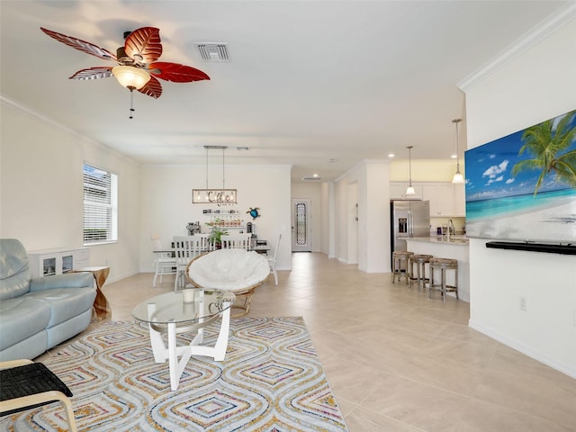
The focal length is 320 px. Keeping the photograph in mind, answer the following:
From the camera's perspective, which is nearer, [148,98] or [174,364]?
[174,364]

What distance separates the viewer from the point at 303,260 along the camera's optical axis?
980 centimetres

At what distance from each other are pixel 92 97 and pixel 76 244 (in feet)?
8.41

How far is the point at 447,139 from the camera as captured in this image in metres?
5.49

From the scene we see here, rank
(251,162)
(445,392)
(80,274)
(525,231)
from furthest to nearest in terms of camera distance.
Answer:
1. (251,162)
2. (80,274)
3. (525,231)
4. (445,392)

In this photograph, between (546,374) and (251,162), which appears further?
(251,162)

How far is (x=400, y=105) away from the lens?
157 inches

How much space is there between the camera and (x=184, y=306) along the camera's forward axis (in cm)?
270

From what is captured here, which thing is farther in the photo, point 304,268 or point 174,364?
point 304,268

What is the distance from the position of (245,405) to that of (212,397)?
242 mm

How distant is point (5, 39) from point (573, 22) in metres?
4.30

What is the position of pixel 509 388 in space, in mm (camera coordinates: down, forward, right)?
(1184, 2184, 1524)

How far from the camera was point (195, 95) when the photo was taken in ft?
12.0

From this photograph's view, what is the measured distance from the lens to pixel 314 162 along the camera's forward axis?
24.8 ft

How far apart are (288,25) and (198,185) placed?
5850mm

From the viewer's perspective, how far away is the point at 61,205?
15.4 ft

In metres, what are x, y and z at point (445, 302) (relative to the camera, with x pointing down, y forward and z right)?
(1.24, 4.53, 2.25)

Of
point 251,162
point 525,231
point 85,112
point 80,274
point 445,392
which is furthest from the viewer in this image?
point 251,162

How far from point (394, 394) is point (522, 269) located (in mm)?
1641

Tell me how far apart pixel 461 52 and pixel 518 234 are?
1653mm

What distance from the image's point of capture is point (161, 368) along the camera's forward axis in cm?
251

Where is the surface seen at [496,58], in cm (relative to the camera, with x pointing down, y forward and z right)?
(-143, 288, 189)

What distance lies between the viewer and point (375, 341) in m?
3.07
